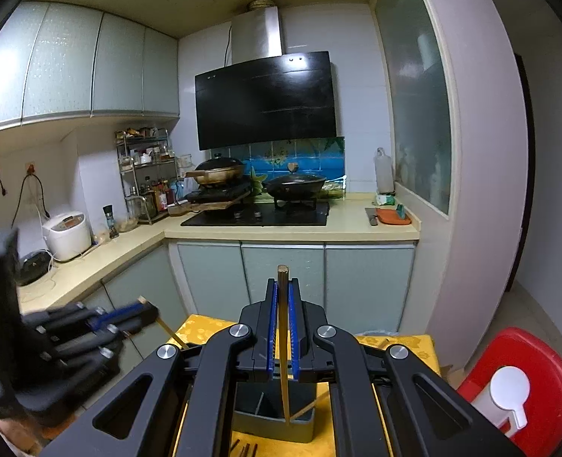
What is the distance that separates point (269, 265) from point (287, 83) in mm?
970

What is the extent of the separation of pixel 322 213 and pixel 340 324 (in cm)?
54.5

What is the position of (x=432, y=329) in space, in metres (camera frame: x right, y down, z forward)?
(0.531, 0.355, 0.628)

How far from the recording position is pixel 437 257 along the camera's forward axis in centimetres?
62.3

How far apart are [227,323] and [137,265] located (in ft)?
2.019

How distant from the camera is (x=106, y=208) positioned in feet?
3.221

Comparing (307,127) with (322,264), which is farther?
(307,127)

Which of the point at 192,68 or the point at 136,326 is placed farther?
the point at 192,68

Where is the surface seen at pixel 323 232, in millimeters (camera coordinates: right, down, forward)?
(165, 17, 895)

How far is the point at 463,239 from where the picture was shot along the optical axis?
20.21 inches

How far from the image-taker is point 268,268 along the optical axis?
1006mm

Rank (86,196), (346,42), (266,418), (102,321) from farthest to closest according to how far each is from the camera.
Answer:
(346,42)
(86,196)
(266,418)
(102,321)

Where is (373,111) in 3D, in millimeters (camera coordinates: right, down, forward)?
(546, -690, 1159)

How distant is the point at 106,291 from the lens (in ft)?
2.337

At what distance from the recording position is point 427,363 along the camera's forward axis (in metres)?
0.364

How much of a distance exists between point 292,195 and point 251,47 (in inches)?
38.90

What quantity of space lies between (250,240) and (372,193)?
32.05 inches

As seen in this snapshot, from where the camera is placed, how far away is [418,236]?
79.6cm

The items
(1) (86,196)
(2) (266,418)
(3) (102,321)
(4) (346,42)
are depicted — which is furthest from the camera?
(4) (346,42)

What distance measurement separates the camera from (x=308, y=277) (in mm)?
976

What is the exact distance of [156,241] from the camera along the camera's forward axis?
1.023m

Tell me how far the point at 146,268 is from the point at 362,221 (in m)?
1.028

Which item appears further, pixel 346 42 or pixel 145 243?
pixel 346 42
